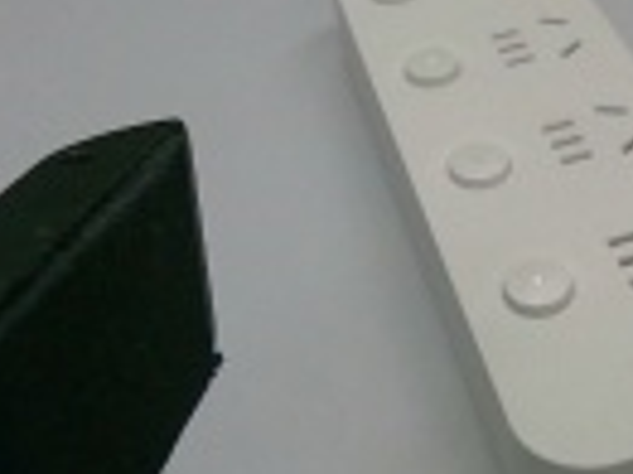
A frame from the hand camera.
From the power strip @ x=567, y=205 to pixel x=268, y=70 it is 0.144m.
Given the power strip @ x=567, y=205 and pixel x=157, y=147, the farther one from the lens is the power strip @ x=567, y=205.
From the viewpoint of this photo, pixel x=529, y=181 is 0.242m away.
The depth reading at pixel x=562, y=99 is 0.261m.
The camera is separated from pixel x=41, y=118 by 0.354m.
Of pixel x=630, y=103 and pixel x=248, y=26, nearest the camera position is pixel x=630, y=103.
